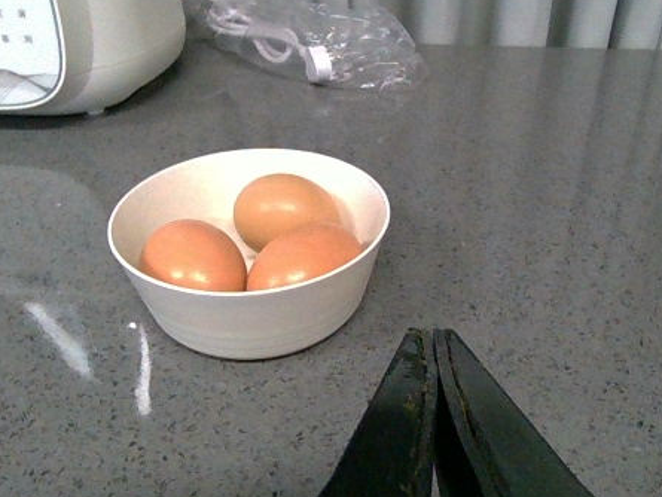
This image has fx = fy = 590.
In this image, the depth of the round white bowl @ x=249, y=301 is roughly 21.2 cm.
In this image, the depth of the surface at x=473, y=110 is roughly 48.5 cm.
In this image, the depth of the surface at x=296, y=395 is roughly 23.5 cm.
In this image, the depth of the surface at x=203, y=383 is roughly 24.1 cm.
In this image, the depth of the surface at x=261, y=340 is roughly 23.3 cm.
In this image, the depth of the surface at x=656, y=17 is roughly 62.8 cm.
